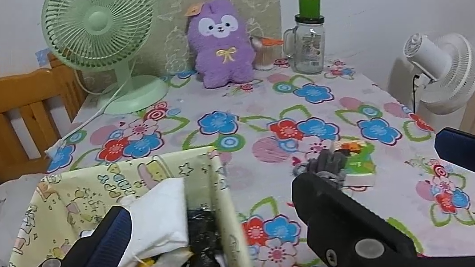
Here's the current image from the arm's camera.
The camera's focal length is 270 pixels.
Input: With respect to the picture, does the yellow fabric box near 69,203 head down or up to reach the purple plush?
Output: up
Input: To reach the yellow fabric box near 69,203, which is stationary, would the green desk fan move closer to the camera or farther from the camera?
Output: closer
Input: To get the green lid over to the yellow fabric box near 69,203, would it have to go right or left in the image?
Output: left
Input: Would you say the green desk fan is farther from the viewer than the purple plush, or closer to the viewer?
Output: closer
